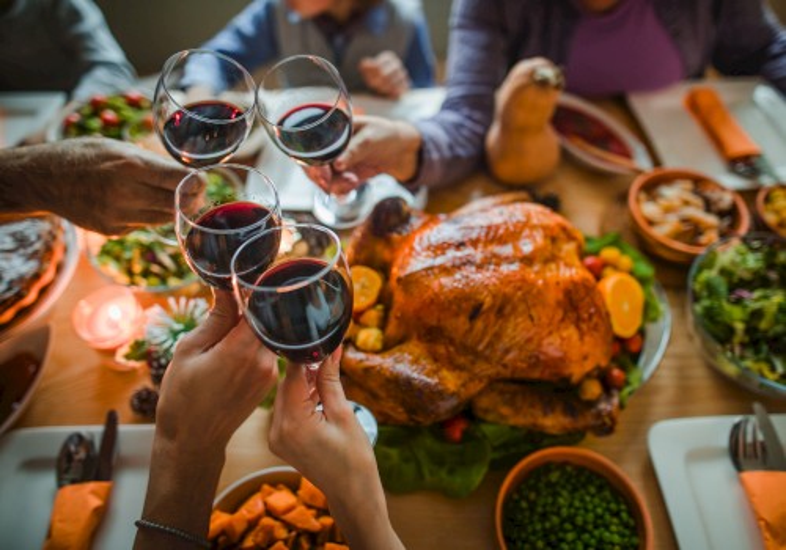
* **d(the white plate located at x=609, y=128, the spot at pixel x=222, y=318):** 70 centimeters
* **the bowl of nuts located at x=684, y=212 camera depth:** 103 centimeters
* **depth of the wine glass located at x=313, y=128:** 83 centimeters
* **the butternut squash distance to camera:** 103 centimeters
* **true distance the roast turkey located at x=483, y=319 to the bowl of nuts located at x=684, y=212:** 35 centimeters
